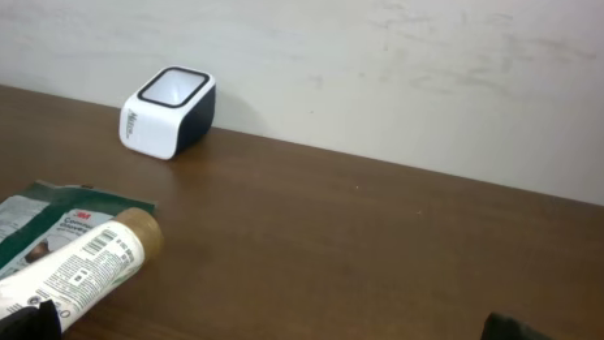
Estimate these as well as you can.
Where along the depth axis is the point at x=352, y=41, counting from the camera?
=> Its depth is about 579 mm.
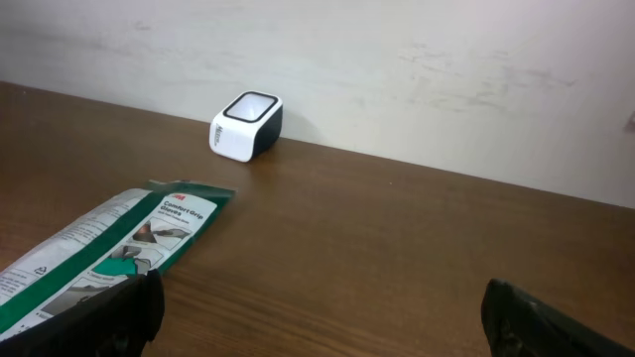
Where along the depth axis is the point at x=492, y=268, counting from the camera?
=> Its depth is about 379 mm.
